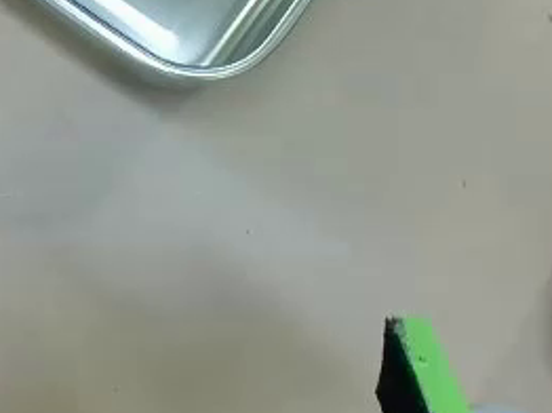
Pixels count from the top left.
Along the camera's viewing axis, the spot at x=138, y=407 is 25.0cm out.
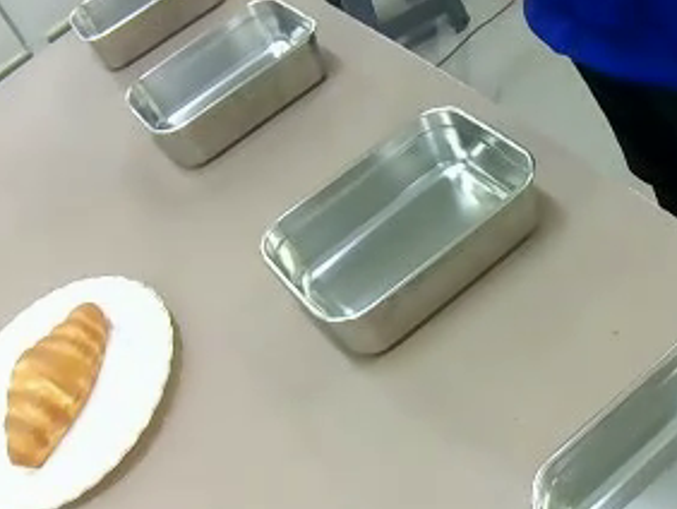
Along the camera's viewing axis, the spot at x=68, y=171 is 89.8cm out.
